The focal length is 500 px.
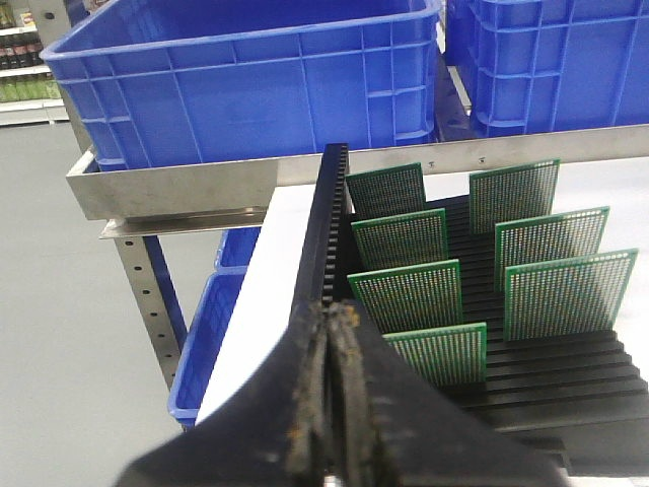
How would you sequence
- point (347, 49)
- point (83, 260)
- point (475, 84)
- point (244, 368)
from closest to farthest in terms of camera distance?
point (244, 368)
point (347, 49)
point (475, 84)
point (83, 260)

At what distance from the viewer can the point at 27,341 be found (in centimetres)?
159.2

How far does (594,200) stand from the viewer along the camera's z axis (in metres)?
0.491

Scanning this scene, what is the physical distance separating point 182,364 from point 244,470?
2.813 feet

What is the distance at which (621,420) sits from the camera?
243 millimetres

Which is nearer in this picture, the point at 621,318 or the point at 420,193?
the point at 621,318

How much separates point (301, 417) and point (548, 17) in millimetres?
522

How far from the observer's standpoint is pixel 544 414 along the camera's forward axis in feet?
0.840

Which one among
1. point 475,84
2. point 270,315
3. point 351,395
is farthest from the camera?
point 475,84

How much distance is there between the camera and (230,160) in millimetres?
602

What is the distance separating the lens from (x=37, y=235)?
2.232 m

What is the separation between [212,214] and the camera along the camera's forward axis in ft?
2.121

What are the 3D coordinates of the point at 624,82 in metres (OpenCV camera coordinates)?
(0.313, -0.145, 0.526)

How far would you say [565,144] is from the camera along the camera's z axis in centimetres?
56.3

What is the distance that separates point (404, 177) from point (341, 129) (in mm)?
199

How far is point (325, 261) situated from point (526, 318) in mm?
120

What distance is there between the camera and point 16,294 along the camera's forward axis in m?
1.833

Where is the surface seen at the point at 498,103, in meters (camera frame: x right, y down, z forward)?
(0.191, -0.129, 0.552)

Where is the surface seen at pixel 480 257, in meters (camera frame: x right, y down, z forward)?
(0.118, 0.028, 0.381)

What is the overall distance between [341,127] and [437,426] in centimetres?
52.1

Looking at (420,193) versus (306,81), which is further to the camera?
(306,81)

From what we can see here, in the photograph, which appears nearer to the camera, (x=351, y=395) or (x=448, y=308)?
(x=351, y=395)

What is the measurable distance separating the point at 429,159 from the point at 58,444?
1187mm
